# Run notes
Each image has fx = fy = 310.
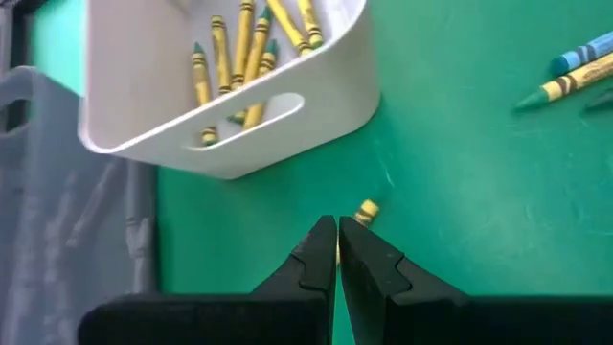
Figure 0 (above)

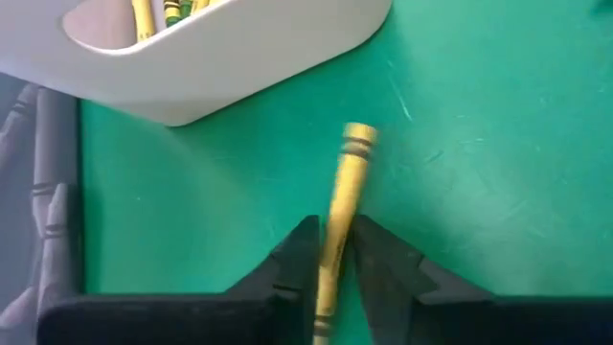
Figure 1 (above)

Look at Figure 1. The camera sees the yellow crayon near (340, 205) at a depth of ten centimetres.
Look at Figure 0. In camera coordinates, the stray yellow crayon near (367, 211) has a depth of sixteen centimetres.
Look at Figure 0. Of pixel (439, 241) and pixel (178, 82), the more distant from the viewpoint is pixel (178, 82).
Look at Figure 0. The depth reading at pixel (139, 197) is twenty-two centimetres.
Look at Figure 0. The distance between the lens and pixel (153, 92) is twenty centimetres.
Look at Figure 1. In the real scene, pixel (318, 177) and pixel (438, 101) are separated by five centimetres, point to point.
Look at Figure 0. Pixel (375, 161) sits seventeen centimetres from the camera.
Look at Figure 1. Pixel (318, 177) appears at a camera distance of eleven centimetres.
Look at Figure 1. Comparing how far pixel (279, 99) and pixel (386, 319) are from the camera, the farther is pixel (279, 99).
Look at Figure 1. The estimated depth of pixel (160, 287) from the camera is twelve centimetres.
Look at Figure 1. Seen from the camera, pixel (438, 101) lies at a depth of ten centimetres.
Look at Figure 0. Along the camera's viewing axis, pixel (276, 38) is twenty-two centimetres out.
